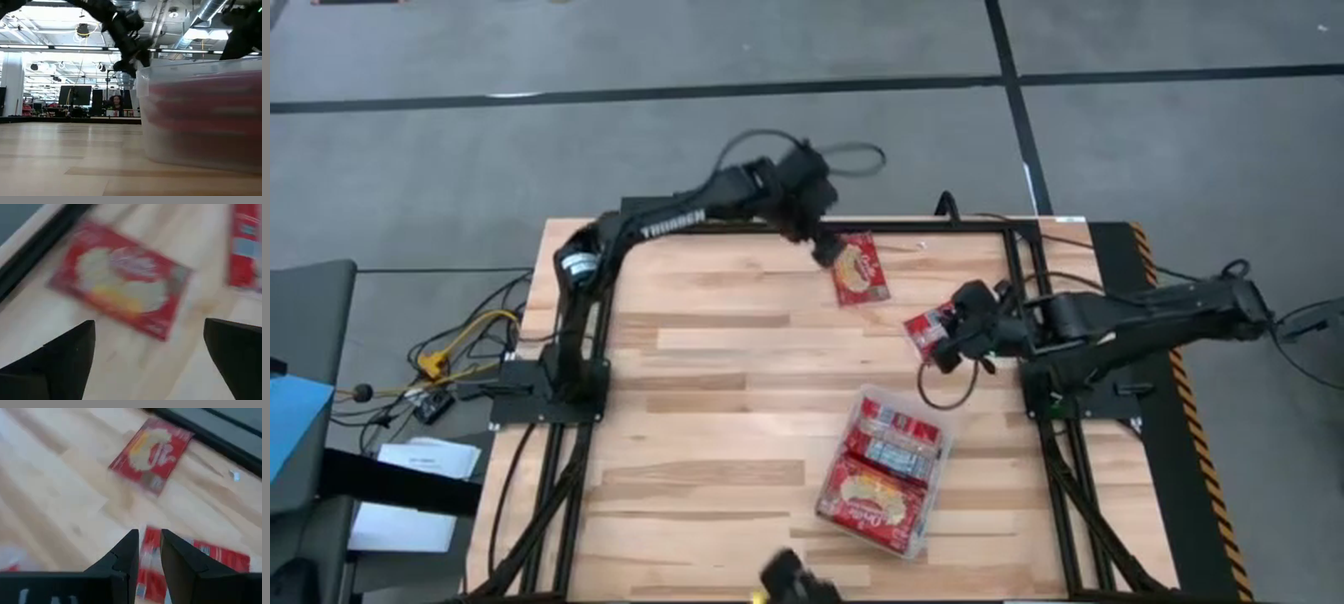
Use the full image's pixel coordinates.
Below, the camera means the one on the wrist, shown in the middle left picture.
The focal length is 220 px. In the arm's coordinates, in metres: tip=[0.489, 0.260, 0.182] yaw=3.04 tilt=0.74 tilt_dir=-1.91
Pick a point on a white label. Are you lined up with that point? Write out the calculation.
White label: at (259, 243)
Where the gripper would land if lowered straight down: (108, 356)
Offset right in the picture ≈ 0.242 m
Offset up in the picture ≈ 0.181 m
Picture right, in the arm's axes = (cos(yaw), sin(yaw)) = (cos(3.04), sin(3.04)) = (-0.995, 0.101)
Picture up, in the arm's axes = (-sin(yaw), cos(yaw)) = (-0.101, -0.995)
Move = offset right × picture right + offset up × picture up = 0.242 × (-0.995, 0.101) + 0.181 × (-0.101, -0.995) = (-0.259, -0.156) m
Goal = tip + move = (0.489, 0.260) + (-0.259, -0.156) = (0.230, 0.104) m
Length of the move = √((-0.259)² + (-0.156)²) = 0.302 m
Lined up (within 0.02 m)? 0.302 ≥ 0.02, so no
